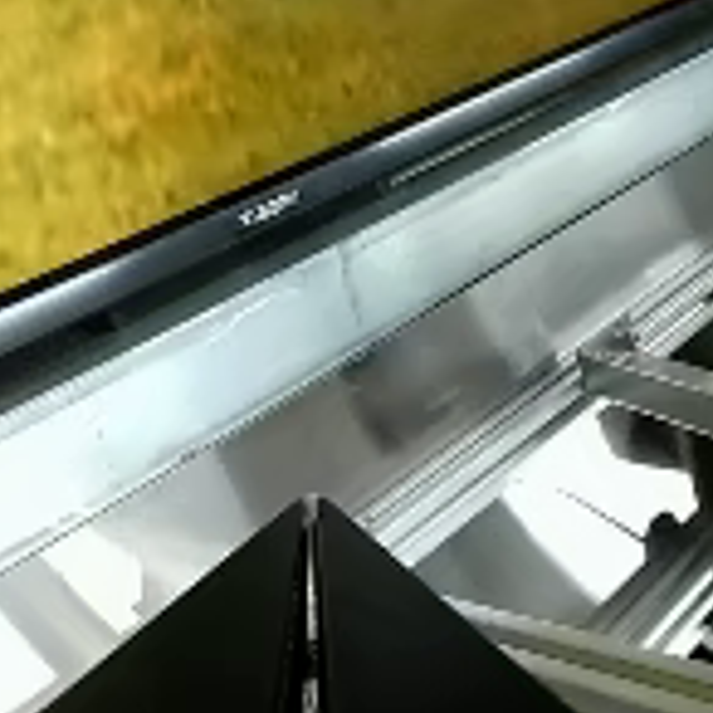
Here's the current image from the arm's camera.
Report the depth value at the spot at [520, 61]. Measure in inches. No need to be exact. The camera is 20 in from the spot at [520, 61].
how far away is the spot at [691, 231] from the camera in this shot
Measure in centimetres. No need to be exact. Close to 58 cm.
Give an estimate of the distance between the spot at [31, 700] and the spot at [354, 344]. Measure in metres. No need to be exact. Estimated: 0.16 m.
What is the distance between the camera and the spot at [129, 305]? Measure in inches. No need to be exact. Close to 15 in.
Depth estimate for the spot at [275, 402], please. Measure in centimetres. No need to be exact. Estimated at 39 cm.
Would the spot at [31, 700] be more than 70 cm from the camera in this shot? No.
